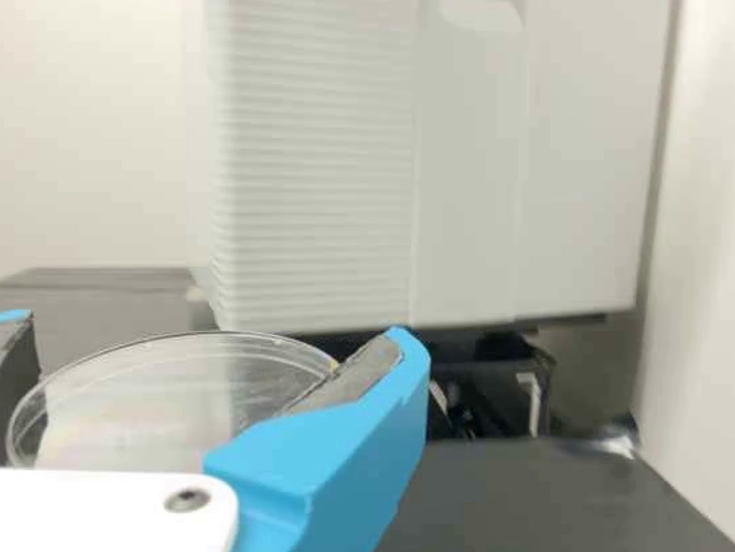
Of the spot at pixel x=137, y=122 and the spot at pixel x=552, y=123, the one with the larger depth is the spot at pixel x=137, y=122.
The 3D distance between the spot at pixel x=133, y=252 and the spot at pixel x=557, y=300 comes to 79.6 cm.
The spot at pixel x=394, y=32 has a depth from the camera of 36.9 cm.
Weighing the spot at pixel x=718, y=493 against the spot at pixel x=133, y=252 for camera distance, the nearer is the spot at pixel x=718, y=493.
